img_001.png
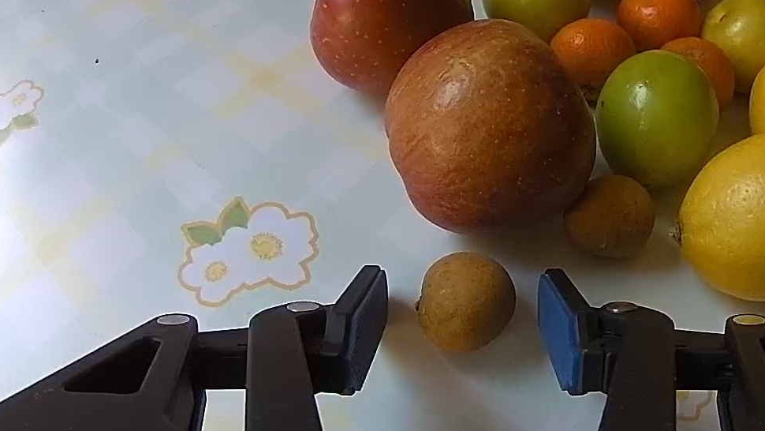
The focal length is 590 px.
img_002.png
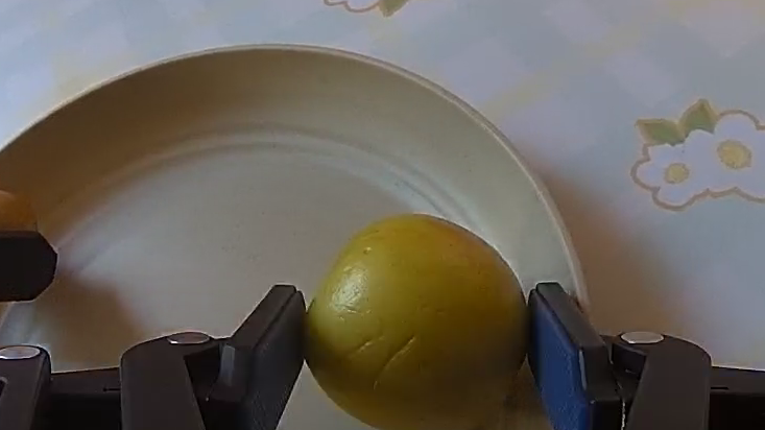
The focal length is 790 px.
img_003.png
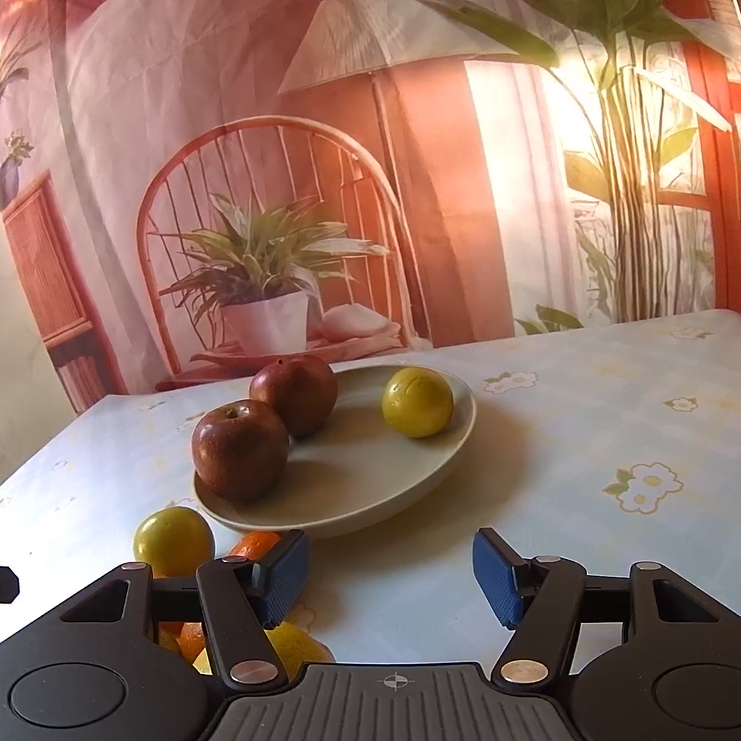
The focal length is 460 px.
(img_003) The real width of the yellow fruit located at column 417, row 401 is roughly 48 millimeters.
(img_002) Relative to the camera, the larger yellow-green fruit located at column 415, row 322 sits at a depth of 120 millimeters.
